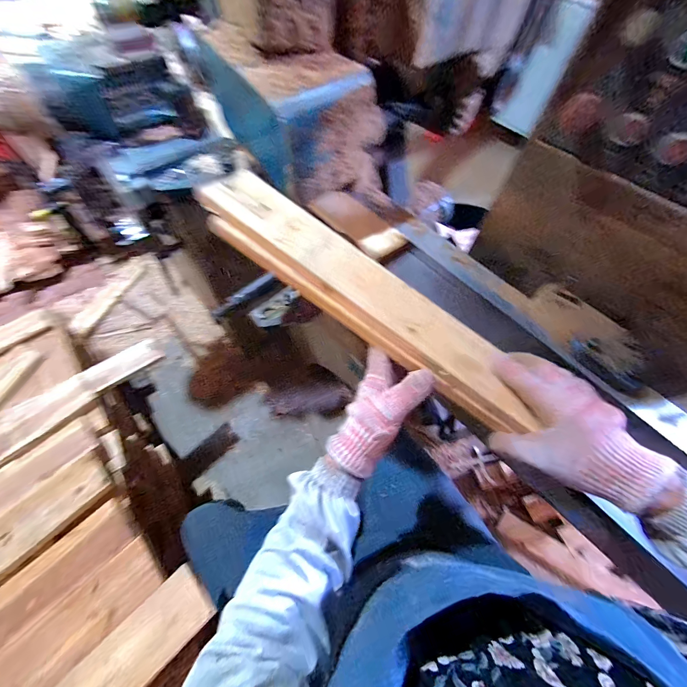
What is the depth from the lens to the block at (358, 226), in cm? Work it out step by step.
Edge pixels: (321, 195), (396, 252)
Actual size across the line of sight ~ 18.6 cm
Size in pixels = sqrt((396 - 321)**2 + (252 - 195)**2) = 94 px
Focal length ~ 300 px
Depth = focal length * actual size / size in pixels = 300 * 18.6 / 94 = 59.4 cm
